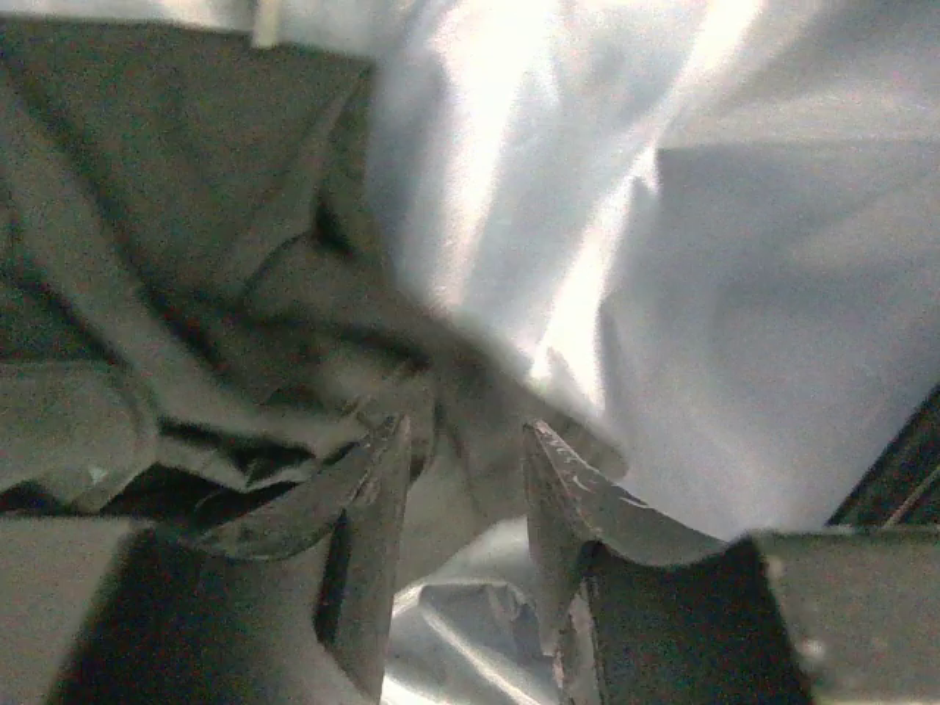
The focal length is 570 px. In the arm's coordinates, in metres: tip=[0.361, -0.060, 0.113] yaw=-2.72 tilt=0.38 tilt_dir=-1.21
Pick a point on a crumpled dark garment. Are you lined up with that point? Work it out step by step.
Crumpled dark garment: pixel (193, 294)
Going straight down, the gripper lands at: (462, 309)
Error right in the image ≈ -0.089 m
Error up in the image ≈ 0.017 m
Image right, in the arm's axes = (cos(yaw), sin(yaw)) = (cos(-2.72), sin(-2.72)) = (-0.912, -0.409)
Image up, in the arm's axes = (-sin(yaw), cos(yaw)) = (0.409, -0.912)
Move = error right × image right + error up × image up = -0.089 × (-0.912, -0.409) + 0.017 × (0.409, -0.912) = (0.088, 0.021) m
Goal = tip + move = (0.361, -0.060) + (0.088, 0.021) = (0.449, -0.039) m
Distance to move = √(0.088² + 0.021²) = 0.090 m
Lined up (within 0.02 m)? 0.090 ≥ 0.02, so no
